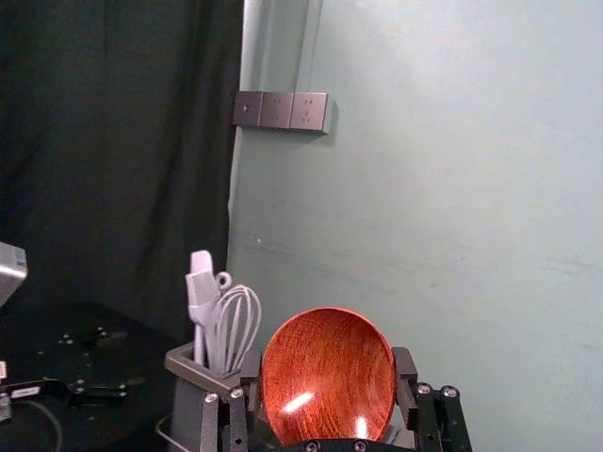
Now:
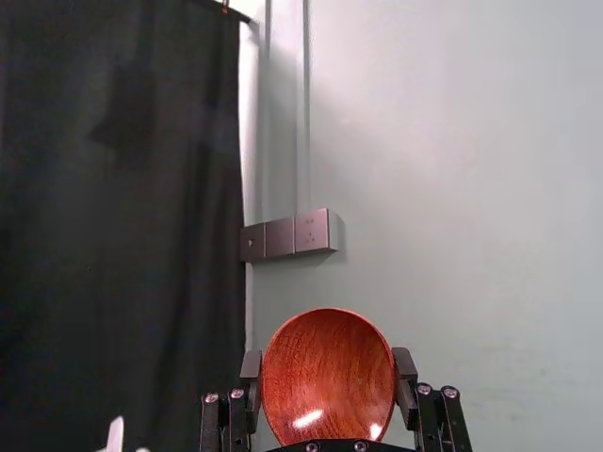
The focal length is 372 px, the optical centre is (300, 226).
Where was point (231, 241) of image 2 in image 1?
[225, 103]
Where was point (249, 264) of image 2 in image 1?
[239, 127]
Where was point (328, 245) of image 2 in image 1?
[321, 128]
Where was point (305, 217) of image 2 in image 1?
[305, 97]
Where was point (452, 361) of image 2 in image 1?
[402, 241]
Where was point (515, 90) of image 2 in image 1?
[527, 23]
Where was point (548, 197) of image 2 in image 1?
[516, 130]
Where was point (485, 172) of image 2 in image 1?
[475, 95]
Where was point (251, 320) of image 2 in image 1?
[235, 180]
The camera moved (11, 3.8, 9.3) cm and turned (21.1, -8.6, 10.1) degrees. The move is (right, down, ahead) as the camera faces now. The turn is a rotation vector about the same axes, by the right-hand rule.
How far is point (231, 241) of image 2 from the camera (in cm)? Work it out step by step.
Match in image 1: (225, 103)
Lens distortion: small
With the camera's turn undone = (225, 103) rotated by (-21.1, 8.6, -10.1) degrees = (277, 254)
Disparity in x = 277 - 231 = 46 px
Pixels from centre = 277 - 300 = -23 px
Depth = (focal length · move right - pixels from centre · move ahead) / disparity = (372 · 11 - (-23) · 9.3) / 46 = (4092 - (-213.9)) / 46 = 4305.9 / 46 = 93.6 cm
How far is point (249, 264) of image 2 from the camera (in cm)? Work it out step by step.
Match in image 1: (239, 127)
Lens distortion: small
With the camera's turn undone = (239, 127) rotated by (-21.1, 8.6, -10.1) degrees = (293, 273)
Disparity in x = 293 - 249 = 44 px
Pixels from centre = 293 - 300 = -7 px
Depth = (focal length · move right - pixels from centre · move ahead) / disparity = (372 · 11 - (-7) · 9.3) / 44 = (4092 - (-65.1)) / 44 = 4157.1 / 44 = 94.5 cm
